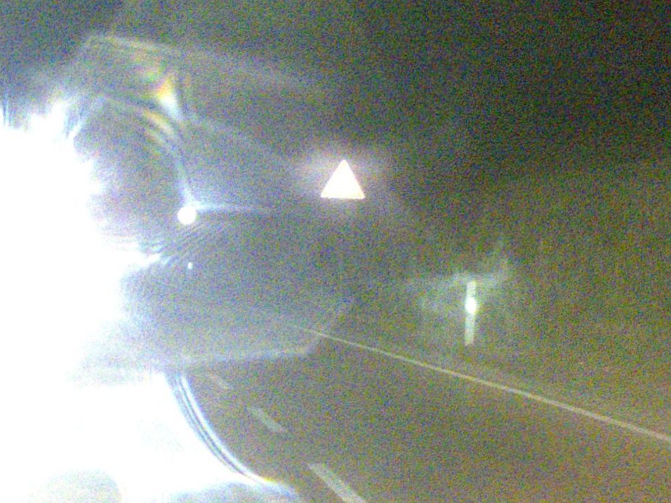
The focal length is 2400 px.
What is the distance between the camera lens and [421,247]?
46.8m

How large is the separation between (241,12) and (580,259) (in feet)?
59.3

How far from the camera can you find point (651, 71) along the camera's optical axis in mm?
41669

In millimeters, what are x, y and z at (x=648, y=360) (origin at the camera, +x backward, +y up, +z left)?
(-25452, -1138, -3283)

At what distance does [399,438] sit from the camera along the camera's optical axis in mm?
46701

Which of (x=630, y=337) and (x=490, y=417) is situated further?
(x=490, y=417)

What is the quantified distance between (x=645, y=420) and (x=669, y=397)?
1.24 metres

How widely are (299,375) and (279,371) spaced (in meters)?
0.41

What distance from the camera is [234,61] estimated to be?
153 feet

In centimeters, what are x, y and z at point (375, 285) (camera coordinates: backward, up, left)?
(-4683, -67, -79)

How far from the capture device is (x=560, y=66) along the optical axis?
48.3m

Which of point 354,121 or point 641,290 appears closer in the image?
point 641,290

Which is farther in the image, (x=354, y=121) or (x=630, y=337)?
(x=354, y=121)

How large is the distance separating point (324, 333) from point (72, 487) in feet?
103

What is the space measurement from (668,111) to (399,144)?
5.98 meters

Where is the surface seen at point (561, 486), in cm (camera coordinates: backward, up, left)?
(-1561, -151, -146)

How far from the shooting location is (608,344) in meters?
27.5

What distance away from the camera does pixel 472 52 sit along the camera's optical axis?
5207 centimetres

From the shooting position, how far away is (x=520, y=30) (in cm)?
5203

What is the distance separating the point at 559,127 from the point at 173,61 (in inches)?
313

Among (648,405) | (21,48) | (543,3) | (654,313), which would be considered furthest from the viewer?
(543,3)

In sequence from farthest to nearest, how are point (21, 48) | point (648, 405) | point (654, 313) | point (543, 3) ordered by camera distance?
point (543, 3) → point (21, 48) → point (654, 313) → point (648, 405)

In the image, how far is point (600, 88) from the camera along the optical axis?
4489 cm
